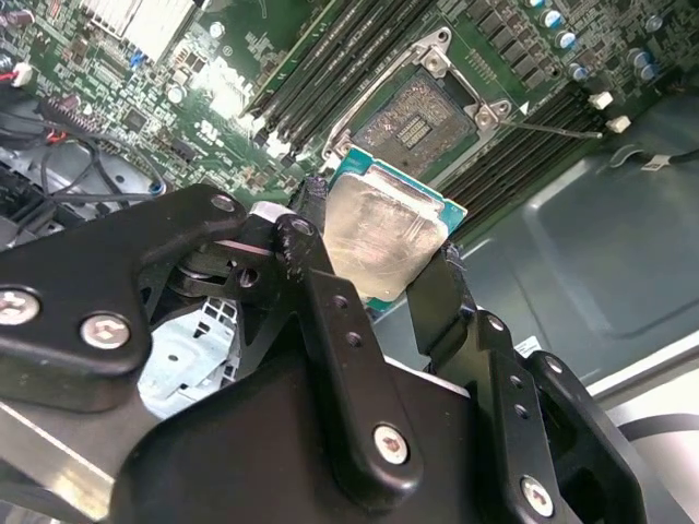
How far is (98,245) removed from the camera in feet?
0.240

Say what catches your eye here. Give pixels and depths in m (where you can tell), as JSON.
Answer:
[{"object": "cpu", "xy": [388, 217], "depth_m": 0.140}, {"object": "thin wire lever", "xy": [557, 131]}]

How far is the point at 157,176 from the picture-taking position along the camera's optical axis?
0.275 metres

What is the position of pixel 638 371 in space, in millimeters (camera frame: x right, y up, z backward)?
(116, -45, -171)

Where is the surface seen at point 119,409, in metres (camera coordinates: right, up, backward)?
(-0.032, -0.021, -0.061)

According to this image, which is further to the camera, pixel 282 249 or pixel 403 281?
pixel 403 281

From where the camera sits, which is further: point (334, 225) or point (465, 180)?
point (465, 180)

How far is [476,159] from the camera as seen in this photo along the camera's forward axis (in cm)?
27.6

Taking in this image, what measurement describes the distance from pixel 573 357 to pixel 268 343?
0.533ft

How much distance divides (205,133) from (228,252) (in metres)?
0.198

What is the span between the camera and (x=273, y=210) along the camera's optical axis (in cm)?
12.3

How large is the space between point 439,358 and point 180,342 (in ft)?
0.628

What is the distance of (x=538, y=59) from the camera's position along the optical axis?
0.241m

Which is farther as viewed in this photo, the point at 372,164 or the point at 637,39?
the point at 637,39

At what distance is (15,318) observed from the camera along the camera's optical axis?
55mm

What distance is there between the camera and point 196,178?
11.41 inches

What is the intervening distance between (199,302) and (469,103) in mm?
213

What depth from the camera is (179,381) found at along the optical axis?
28.5 centimetres
